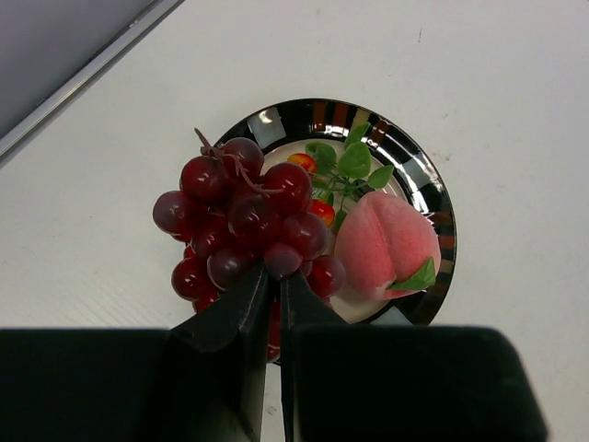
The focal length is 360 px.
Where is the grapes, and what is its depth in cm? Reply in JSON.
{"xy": [241, 221], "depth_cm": 13.4}
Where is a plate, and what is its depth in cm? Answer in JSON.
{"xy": [421, 180], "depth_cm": 31.7}
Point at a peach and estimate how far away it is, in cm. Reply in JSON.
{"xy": [386, 241], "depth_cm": 24.2}
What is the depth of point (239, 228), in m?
0.134
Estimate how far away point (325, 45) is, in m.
0.358
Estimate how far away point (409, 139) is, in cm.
31.9
